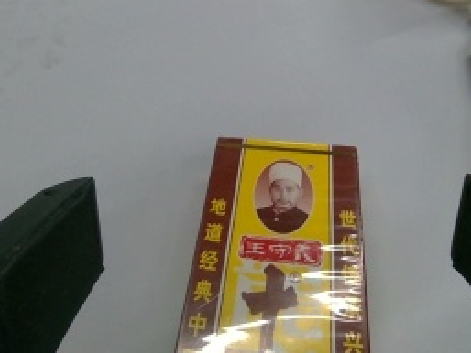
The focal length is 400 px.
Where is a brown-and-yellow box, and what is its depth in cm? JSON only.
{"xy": [273, 333], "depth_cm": 12.2}
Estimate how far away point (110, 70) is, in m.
0.235
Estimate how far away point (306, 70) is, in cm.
23.0
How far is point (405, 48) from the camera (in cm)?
23.9
